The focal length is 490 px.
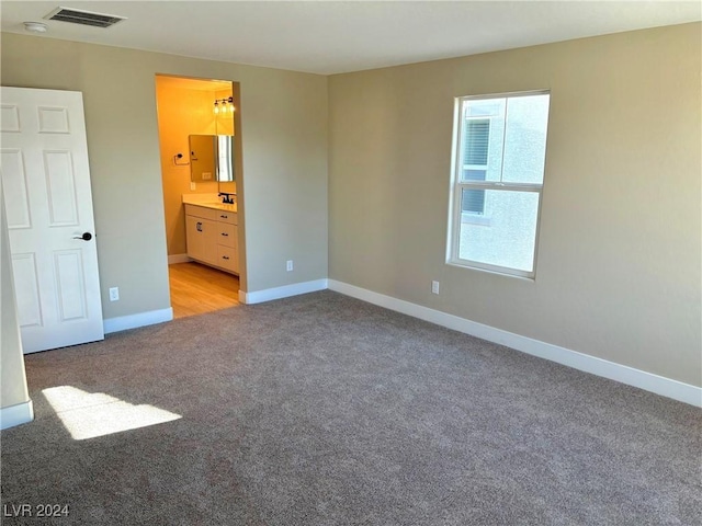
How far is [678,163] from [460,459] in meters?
2.26

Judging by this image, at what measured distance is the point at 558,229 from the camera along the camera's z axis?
369 centimetres

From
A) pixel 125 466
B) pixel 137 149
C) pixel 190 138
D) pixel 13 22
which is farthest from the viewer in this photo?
pixel 190 138

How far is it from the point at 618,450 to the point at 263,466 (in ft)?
6.21

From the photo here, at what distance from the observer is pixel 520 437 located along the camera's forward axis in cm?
278

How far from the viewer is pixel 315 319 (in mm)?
4730

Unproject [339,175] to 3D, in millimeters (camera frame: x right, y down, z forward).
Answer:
(-128, -967, 5457)

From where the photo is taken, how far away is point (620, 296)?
11.2 ft

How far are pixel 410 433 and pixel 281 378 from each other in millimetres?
1079

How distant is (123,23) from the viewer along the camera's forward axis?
3211mm

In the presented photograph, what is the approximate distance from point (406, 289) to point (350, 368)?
148 centimetres

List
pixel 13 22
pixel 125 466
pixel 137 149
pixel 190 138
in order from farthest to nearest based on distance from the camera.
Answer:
1. pixel 190 138
2. pixel 137 149
3. pixel 13 22
4. pixel 125 466

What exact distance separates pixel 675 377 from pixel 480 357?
128 centimetres

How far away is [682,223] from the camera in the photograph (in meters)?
3.08

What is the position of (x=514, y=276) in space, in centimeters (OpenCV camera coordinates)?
(134, 11, 403)

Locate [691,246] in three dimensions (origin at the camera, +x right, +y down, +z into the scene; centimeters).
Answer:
(212, -11, 306)

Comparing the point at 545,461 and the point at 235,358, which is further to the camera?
the point at 235,358

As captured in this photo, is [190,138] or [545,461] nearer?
[545,461]

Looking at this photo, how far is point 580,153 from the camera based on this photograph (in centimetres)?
350

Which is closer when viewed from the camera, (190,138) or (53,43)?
(53,43)

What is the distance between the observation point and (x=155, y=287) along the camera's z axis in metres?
4.55

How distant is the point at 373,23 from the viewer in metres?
3.06

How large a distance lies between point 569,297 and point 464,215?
3.75 feet
